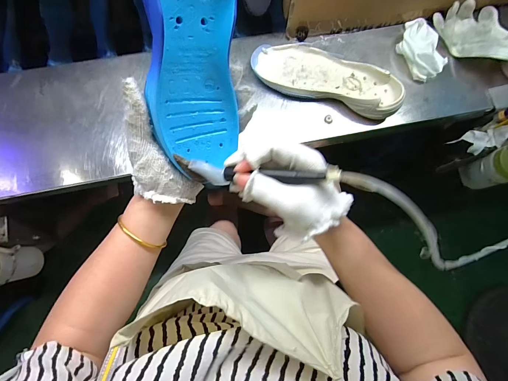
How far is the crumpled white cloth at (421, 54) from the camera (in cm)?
57.1
